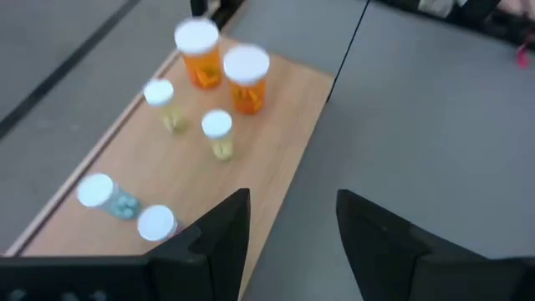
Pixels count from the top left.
In the wrist camera frame, the gripper points at the small bottle at [159, 90] by going up.
Compared with the jaws, the small bottle at [159, 90] is off to the left.
The approach-axis offset between the TCP and the small bottle at [159, 90] is 15.9 cm.
